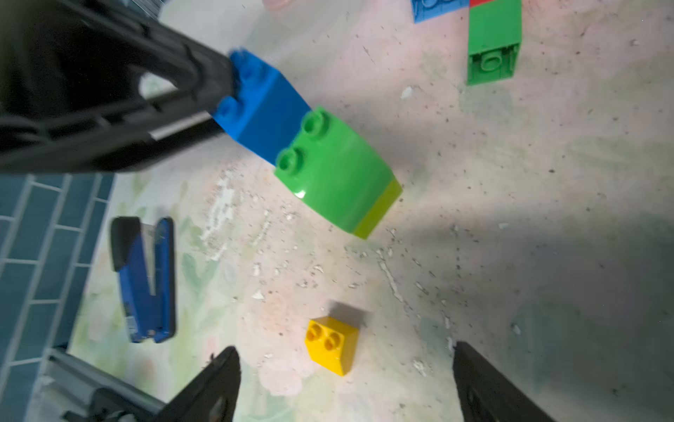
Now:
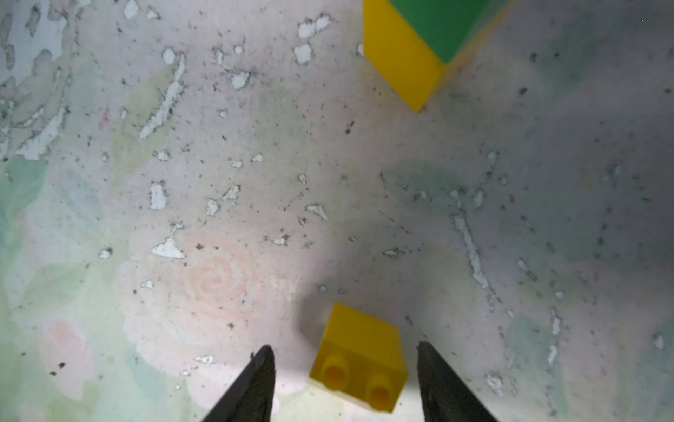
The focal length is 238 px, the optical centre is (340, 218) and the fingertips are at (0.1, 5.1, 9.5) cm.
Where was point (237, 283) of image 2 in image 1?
[284, 310]
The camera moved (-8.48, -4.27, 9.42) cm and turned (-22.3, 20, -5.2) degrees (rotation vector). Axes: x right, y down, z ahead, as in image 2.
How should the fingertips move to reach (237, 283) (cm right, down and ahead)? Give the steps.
Match in image 1: (284, 310)
Lens distortion: small, but non-square pixels can throw off triangulation
Estimated depth ~ 11.4 cm
Right of the camera ~ -5.0 cm
Down from the camera ~ 2.9 cm
Offset = (right, down, depth) - fingertips = (-5.0, 2.9, 11.4) - (0.1, 5.1, 9.5) = (-5.1, -2.2, 1.9) cm
Between the fingers? no
